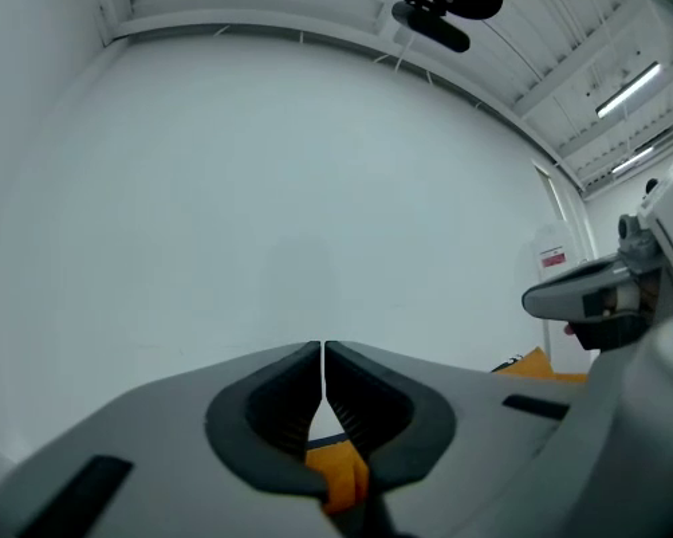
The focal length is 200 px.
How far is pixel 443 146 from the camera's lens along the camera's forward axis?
98.9cm

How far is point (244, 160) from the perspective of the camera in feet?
1.995

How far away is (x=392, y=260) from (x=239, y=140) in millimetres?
724

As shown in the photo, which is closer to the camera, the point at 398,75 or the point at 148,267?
the point at 148,267

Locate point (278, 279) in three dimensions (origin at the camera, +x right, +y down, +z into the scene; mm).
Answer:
(-166, 33, 566)

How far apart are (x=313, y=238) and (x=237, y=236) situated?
23.1 cm

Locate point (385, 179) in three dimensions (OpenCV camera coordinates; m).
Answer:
(0.208, -0.369, 0.783)

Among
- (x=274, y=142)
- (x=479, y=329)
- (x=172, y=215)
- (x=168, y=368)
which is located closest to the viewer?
(x=168, y=368)

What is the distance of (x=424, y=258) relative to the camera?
2.455 feet

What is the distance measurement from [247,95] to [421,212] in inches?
37.25

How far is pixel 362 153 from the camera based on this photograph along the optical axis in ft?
2.553

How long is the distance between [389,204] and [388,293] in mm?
344

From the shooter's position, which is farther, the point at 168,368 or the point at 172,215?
the point at 172,215

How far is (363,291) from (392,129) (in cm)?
84.5

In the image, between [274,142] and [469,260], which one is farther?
[469,260]

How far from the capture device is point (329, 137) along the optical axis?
745mm

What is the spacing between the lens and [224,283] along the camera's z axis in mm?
515

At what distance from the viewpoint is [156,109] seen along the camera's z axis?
516mm

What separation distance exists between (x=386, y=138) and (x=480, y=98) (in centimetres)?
149.7

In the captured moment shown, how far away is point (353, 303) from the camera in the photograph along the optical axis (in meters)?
0.620

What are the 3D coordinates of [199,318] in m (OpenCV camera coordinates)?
(-0.364, 0.142, 0.473)

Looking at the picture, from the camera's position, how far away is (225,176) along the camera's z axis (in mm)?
575

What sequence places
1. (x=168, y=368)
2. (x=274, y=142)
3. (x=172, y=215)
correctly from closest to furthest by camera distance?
1. (x=168, y=368)
2. (x=172, y=215)
3. (x=274, y=142)
